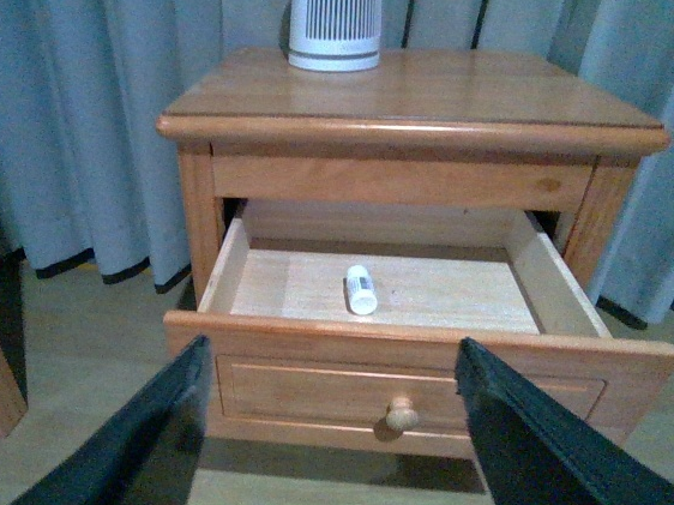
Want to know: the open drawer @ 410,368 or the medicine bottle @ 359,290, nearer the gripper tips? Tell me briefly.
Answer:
The open drawer is the nearer one.
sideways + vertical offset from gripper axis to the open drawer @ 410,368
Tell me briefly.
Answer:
Go 83 mm right and 188 mm down.
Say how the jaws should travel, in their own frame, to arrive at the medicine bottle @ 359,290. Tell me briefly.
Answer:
It's 66 mm right, 220 mm down and 348 mm forward.
